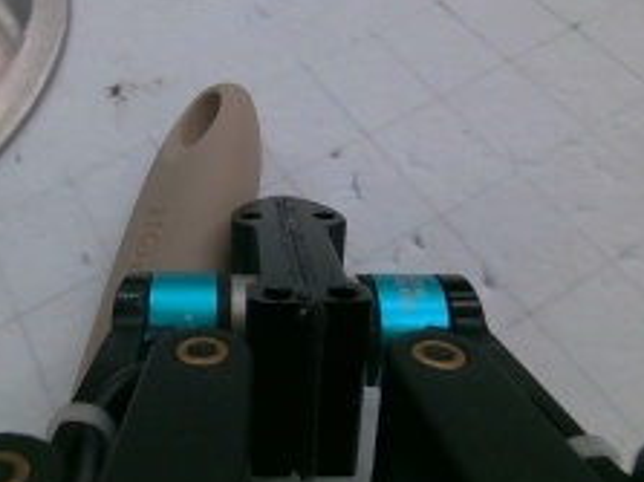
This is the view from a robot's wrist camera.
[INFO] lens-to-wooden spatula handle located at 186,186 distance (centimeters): 9.4
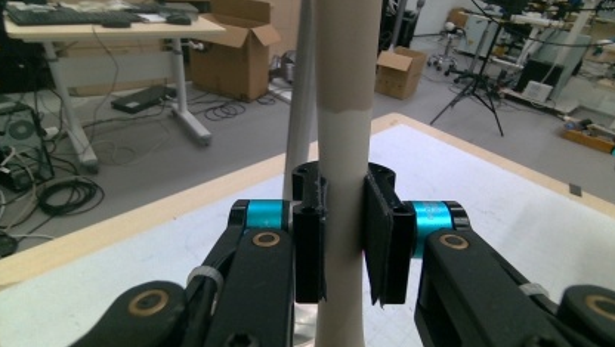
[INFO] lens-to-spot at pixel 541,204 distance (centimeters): 58.3
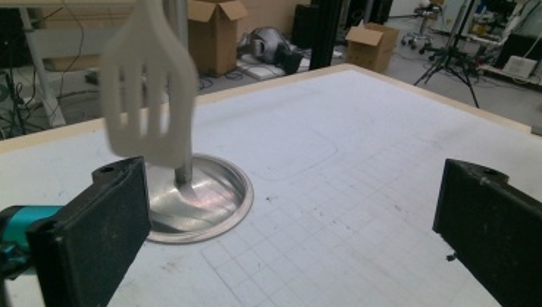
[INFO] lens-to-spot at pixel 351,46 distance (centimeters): 288.7
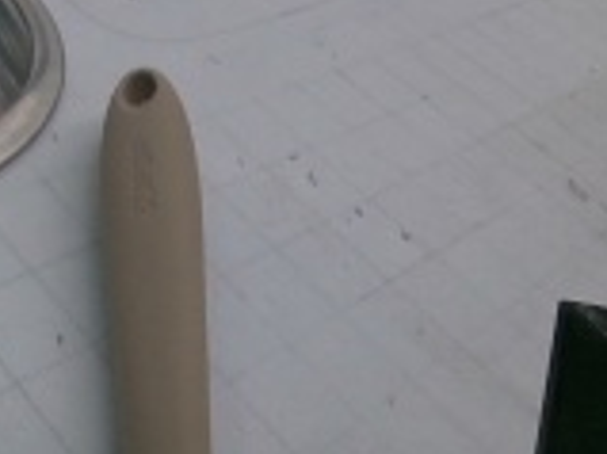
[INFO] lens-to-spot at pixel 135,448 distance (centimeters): 15.2
